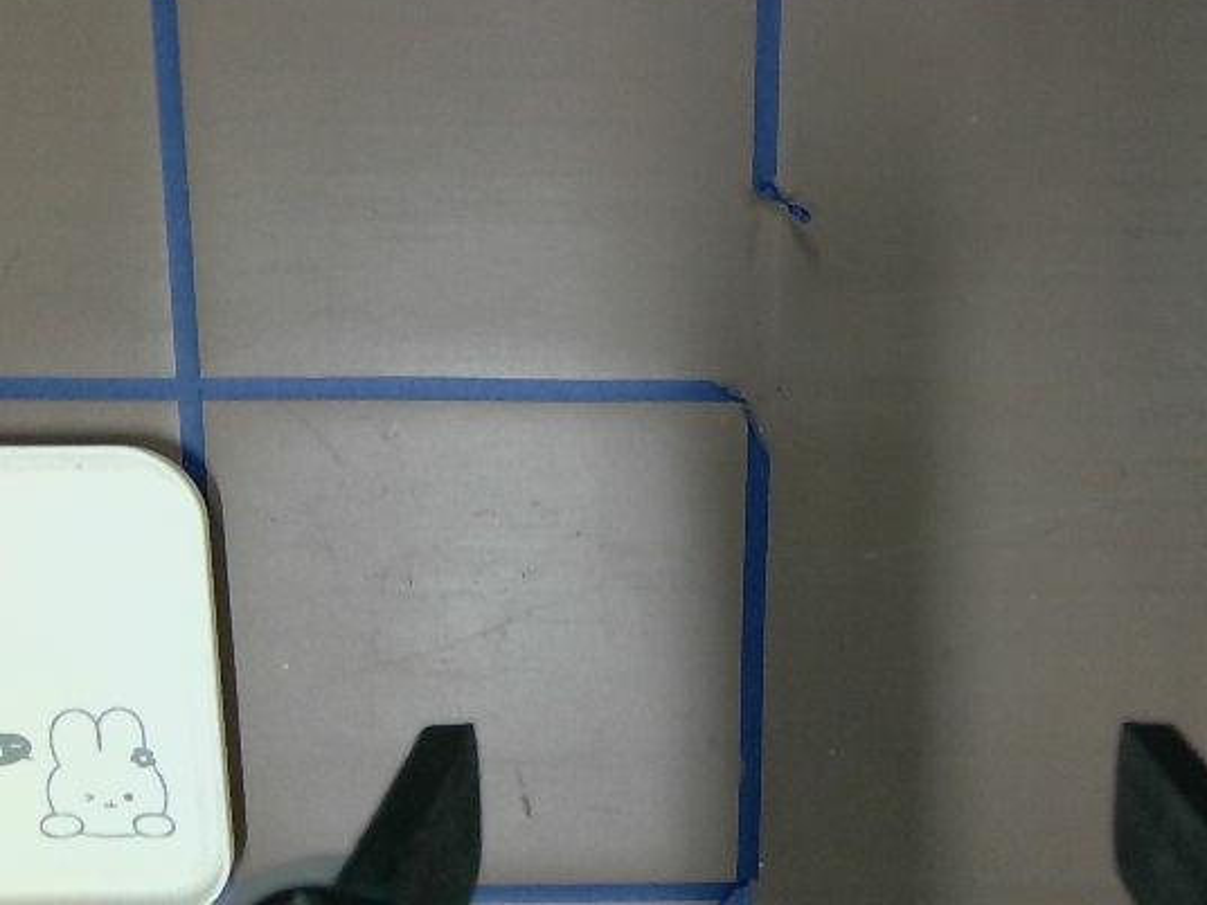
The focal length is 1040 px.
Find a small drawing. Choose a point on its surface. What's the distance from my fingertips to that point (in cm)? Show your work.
Where the fingertips would meet: pixel (807, 743), depth ≈ 16.0 cm
Small drawing: pixel (106, 786), depth ≈ 46.6 cm
Forward = object depth - fingertip depth = 46.6 - 16.0 = 30.6 cm
Right of the fingertips ≈ -28.9 cm
Down from the fingertips ≈ 13.0 cm
Total distance = √(forward² + right² + down²) = √(30.6² + (-28.9)² + 13.0²) = 44.1 cm
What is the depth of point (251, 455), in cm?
44.5
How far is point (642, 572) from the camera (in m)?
0.460
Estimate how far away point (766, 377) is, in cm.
44.8
